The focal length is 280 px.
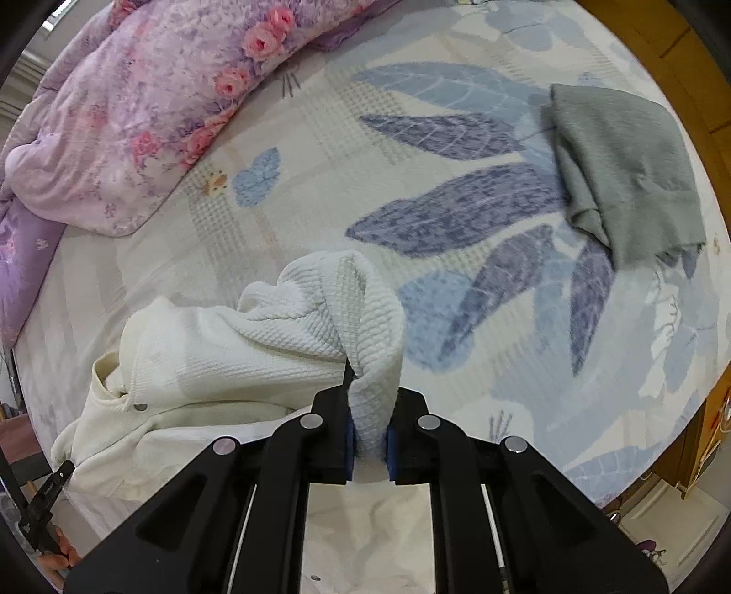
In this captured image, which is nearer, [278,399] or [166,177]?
[278,399]

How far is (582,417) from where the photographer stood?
0.813 feet

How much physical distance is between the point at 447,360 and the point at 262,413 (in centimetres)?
18.4

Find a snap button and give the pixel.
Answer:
(142, 407)

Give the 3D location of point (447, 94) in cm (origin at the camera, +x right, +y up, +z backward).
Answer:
(9.3, 23.7, -25.6)

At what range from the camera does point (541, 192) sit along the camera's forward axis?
25.0 centimetres

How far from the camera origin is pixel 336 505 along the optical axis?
25.0 centimetres

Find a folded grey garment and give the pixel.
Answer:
(626,169)

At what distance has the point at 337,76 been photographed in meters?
0.27

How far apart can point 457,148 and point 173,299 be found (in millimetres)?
371

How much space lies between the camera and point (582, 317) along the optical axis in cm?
24.7

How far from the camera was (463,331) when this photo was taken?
0.853ft

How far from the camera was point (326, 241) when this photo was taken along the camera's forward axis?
27.1 centimetres

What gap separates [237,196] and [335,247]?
0.13 metres

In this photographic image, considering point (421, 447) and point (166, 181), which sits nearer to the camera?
point (421, 447)

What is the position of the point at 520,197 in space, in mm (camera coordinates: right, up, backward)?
(161, 106, -253)

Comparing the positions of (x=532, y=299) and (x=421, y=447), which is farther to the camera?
(x=532, y=299)

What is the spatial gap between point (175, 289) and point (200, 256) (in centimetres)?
5.5

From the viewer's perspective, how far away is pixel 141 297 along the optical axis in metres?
0.29
